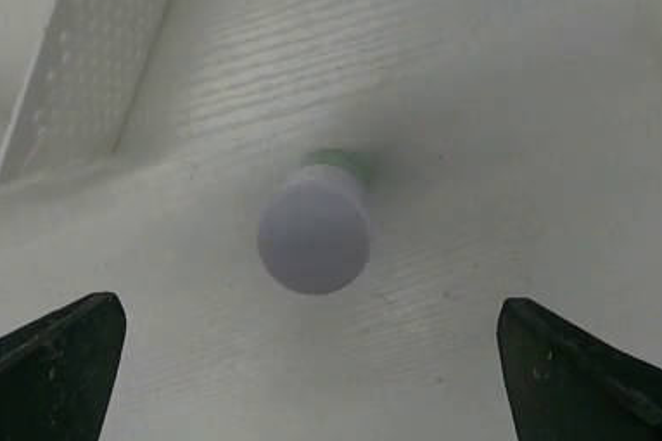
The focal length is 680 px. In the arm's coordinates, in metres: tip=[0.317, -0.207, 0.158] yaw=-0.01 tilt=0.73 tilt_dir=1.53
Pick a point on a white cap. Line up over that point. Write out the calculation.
White cap: pixel (313, 230)
Going straight down, the gripper lands at: (313, 268)
Gap right in the picture: about 0.000 m
Gap up in the picture: about 0.011 m
Picture right, in the arm's axes = (cos(yaw), sin(yaw)) = (cos(-0.01), sin(-0.01)) = (1.000, -0.010)
Picture up, in the arm's axes = (-sin(yaw), cos(yaw)) = (0.010, 1.000)
Move = gap right * picture right + gap up * picture up = 0.000 * (1.000, -0.010) + 0.011 * (0.010, 1.000) = (0.000, 0.011) m
Target = tip + move = (0.317, -0.207) + (0.000, 0.011) = (0.317, -0.196) m
Length of the move = sqrt(0.000^2 + 0.011^2) = 0.011 m
Lined up before moving (within 0.02 m)? 0.011 < 0.02, so yes
